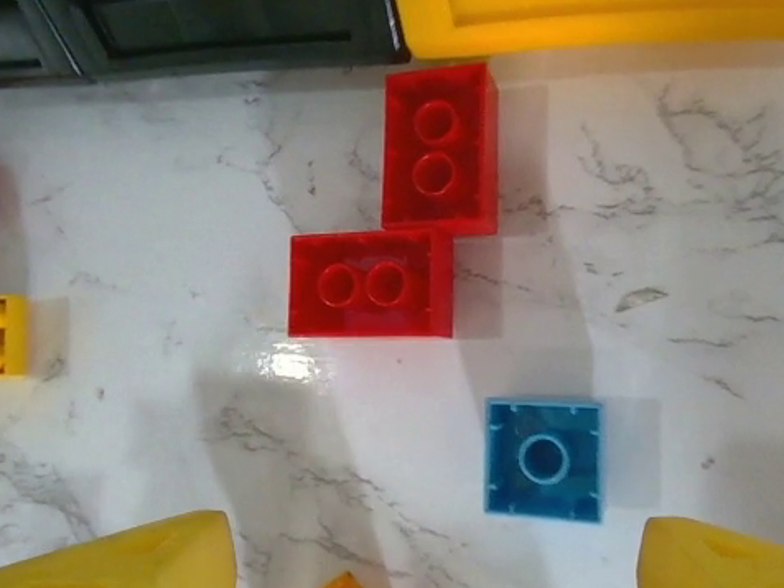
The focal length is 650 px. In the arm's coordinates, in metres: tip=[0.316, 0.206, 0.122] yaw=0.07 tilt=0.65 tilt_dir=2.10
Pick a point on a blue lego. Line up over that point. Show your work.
Blue lego: pixel (542, 458)
Where the gripper would land: (541, 477)
Error right in the picture ≈ 0.000 m
Error up in the picture ≈ 0.004 m
Picture right, in the arm's axes = (cos(yaw), sin(yaw)) = (cos(0.07), sin(0.07)) = (0.998, 0.070)
Picture up, in the arm's axes = (-sin(yaw), cos(yaw)) = (-0.070, 0.998)
Move = error right * picture right + error up * picture up = 0.000 * (0.998, 0.070) + 0.004 * (-0.070, 0.998) = (0.000, 0.004) m
Target = tip + move = (0.316, 0.206) + (0.000, 0.004) = (0.316, 0.210) m
Length of the move = sqrt(0.000^2 + 0.004^2) = 0.004 m
Lined up already (within 0.02 m)? 0.004 < 0.02, so yes
